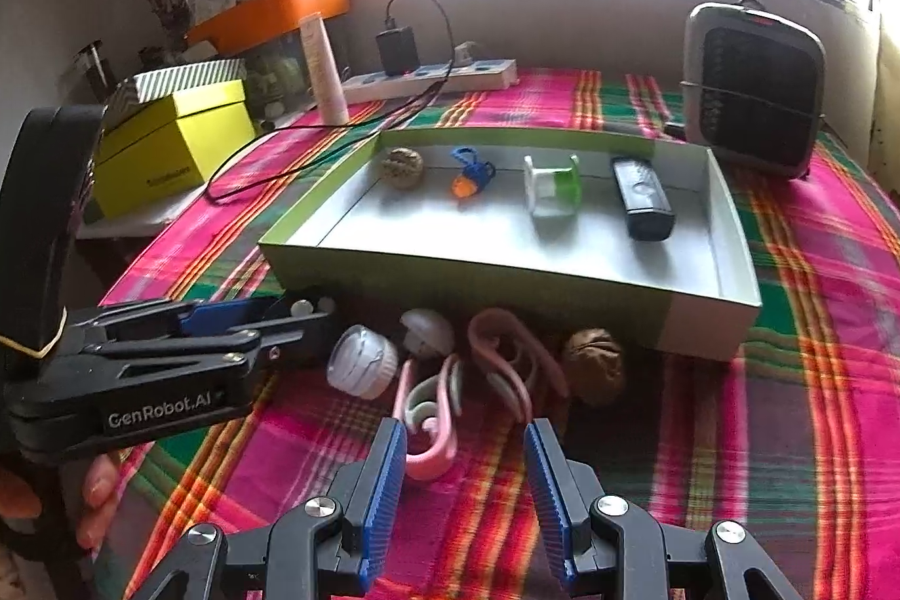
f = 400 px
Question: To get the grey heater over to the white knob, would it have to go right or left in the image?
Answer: left

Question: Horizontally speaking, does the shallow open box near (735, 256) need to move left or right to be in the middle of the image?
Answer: left

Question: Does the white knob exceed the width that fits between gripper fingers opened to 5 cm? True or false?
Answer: False

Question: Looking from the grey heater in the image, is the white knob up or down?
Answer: down

